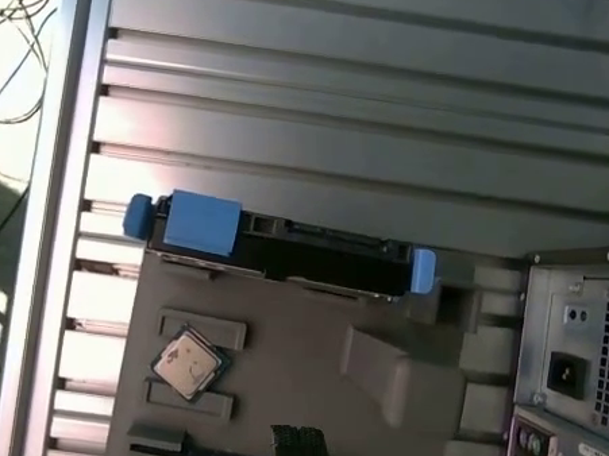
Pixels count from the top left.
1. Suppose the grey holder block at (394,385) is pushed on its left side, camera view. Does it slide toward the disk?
no
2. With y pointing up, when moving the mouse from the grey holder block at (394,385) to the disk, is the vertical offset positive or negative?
positive
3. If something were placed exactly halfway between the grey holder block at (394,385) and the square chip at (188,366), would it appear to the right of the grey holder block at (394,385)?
no
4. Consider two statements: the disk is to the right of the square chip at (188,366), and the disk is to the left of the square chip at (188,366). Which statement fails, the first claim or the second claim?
the second claim
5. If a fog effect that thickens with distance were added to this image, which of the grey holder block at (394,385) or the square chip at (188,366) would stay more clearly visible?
the grey holder block
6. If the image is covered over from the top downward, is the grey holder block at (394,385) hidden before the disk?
no
